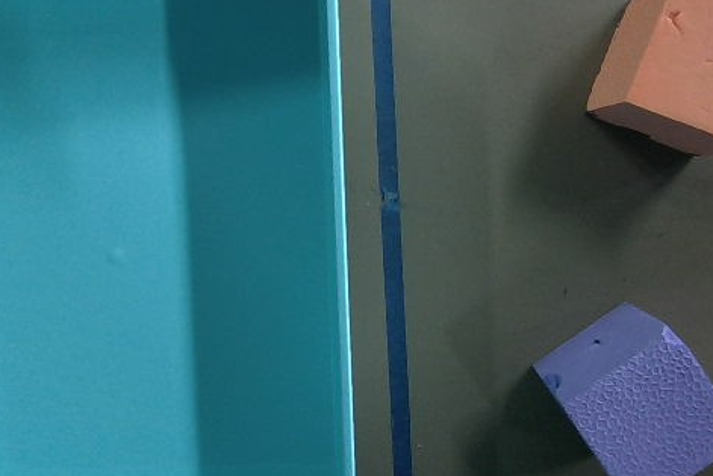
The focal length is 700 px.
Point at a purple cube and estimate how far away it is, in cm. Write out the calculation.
Position in the image: (627, 382)
Edge pixels: (585, 440), (696, 362)
Size in the image = sqrt((696 - 585)^2 + (440 - 362)^2) = 136 px
Real size ≈ 5.9 cm
Distance from the camera = focal length * real size / size in the image = 700 * 5.9 / 136 = 30.4 cm
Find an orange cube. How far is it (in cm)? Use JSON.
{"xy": [698, 61], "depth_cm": 30.2}
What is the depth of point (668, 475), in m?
0.311
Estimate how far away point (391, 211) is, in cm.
36.3
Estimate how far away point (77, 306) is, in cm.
36.4
